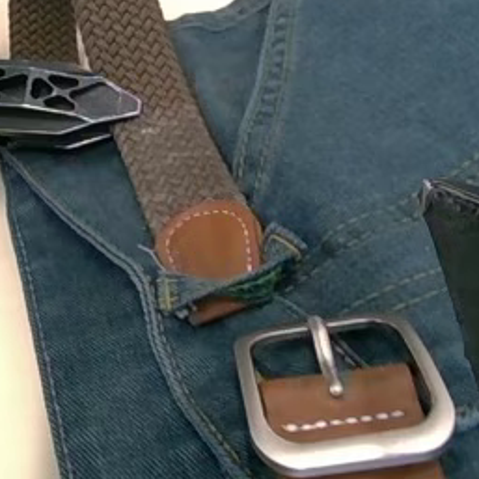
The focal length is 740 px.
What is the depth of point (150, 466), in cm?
17.8
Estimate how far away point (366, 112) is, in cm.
24.4
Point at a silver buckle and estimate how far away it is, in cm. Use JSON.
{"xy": [407, 446], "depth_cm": 14.4}
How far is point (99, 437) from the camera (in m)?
0.19
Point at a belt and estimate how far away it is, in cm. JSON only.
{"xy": [349, 440], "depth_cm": 14.9}
